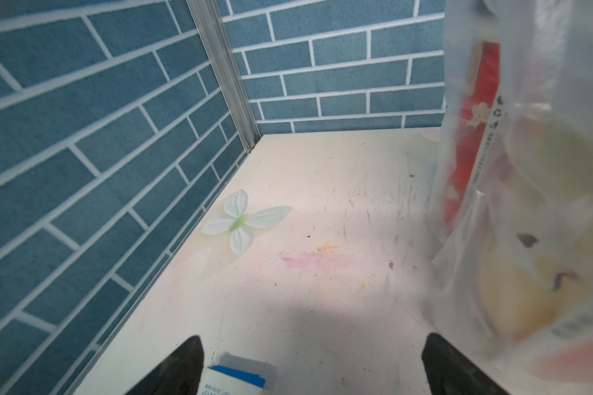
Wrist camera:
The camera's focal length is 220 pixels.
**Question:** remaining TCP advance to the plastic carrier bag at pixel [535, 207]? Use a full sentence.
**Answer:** Counting only the direction the gripper points, the plastic carrier bag at pixel [535, 207] is ahead of the jaw tips by 1.2 cm.

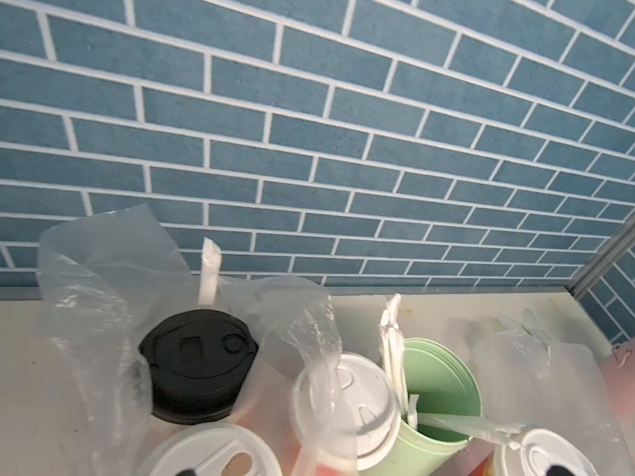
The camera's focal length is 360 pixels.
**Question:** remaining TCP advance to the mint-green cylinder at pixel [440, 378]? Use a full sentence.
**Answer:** Counting only the direction the gripper points, the mint-green cylinder at pixel [440, 378] is ahead of the jaw tips by 23.4 cm.

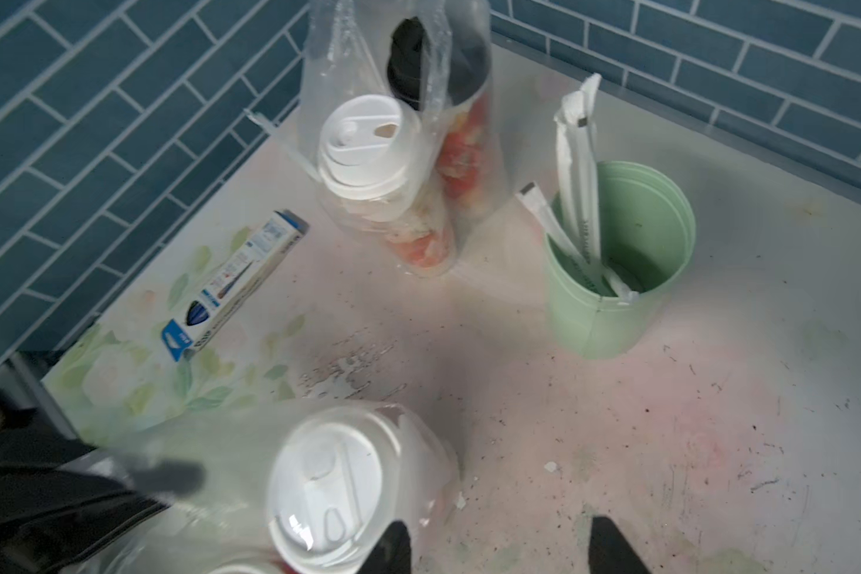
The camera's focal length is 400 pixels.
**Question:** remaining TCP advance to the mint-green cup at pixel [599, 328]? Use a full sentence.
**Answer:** Counting only the direction the gripper points, the mint-green cup at pixel [599, 328] is ahead of the jaw tips by 22.4 cm.

